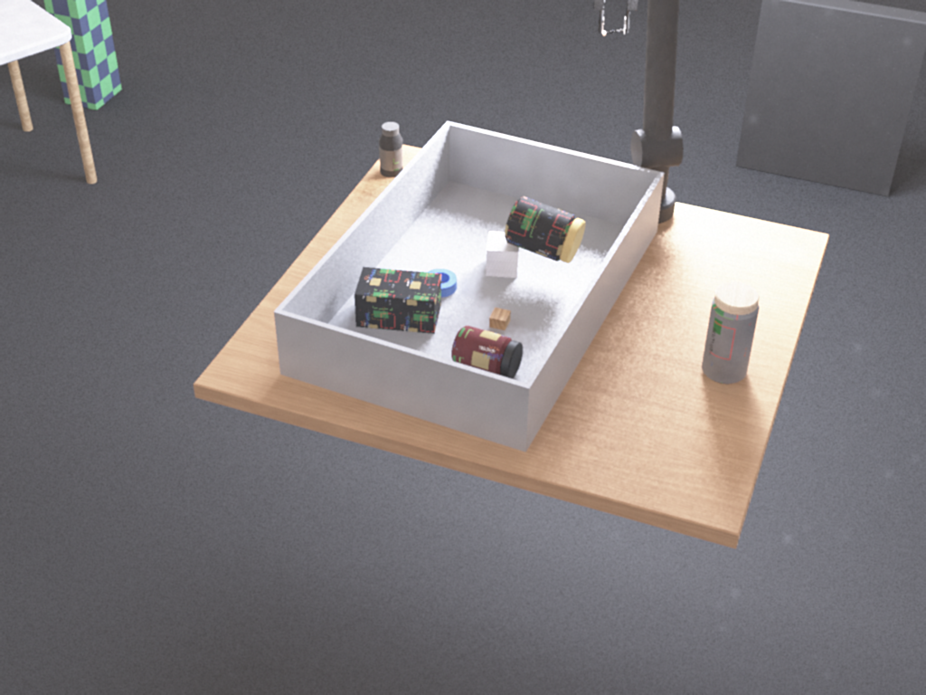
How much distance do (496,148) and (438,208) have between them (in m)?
0.147

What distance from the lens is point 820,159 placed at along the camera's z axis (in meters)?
3.718

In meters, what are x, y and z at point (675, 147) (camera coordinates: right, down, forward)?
(0.359, -0.336, 2.230)

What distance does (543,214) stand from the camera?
2.106 metres

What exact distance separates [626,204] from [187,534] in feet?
3.765

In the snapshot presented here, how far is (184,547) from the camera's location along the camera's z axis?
8.848 feet

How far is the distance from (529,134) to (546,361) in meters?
2.222

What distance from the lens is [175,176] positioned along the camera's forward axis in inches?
148.29

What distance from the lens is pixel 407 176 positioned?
7.284 feet

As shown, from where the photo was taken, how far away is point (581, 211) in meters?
2.325

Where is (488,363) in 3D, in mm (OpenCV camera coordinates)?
(38, 23, 1953)

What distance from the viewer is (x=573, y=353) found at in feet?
6.480

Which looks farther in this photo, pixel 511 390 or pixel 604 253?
pixel 604 253

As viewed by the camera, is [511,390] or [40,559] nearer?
[511,390]

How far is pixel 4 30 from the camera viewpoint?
11.333 ft

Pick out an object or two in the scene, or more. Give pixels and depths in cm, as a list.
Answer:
- jar (731, 332): 191.7 cm
- cube (501, 257): 216.0 cm

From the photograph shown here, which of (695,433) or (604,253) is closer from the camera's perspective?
(695,433)

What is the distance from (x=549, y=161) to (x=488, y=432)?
0.614 metres
